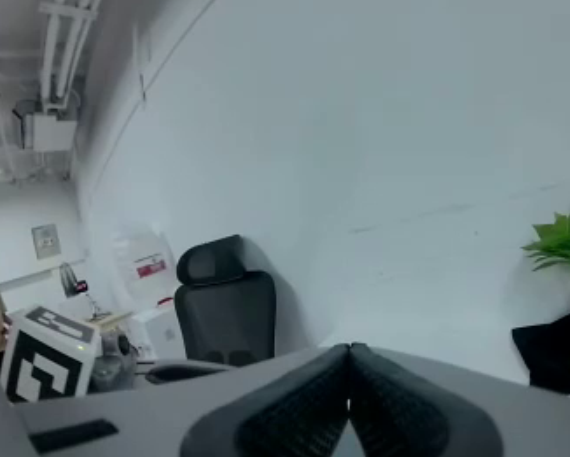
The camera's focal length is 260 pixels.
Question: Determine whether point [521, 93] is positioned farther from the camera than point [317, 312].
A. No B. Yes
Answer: A

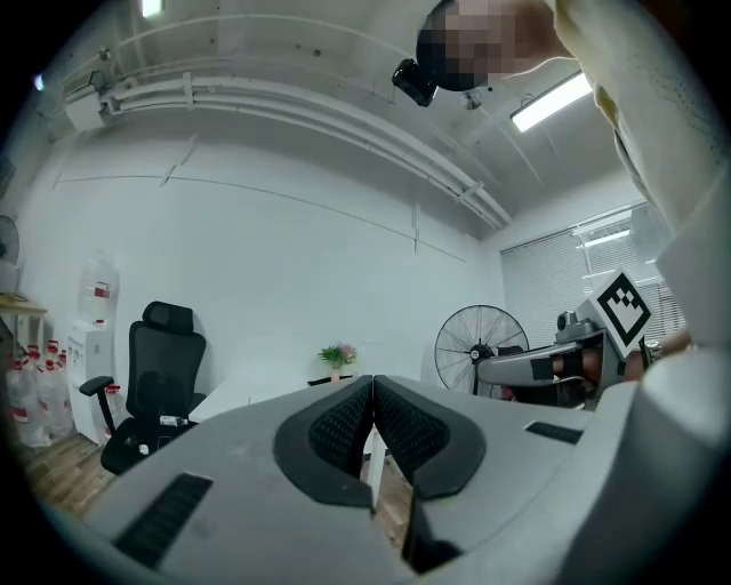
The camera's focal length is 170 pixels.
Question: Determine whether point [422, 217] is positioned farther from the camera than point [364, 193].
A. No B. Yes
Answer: B

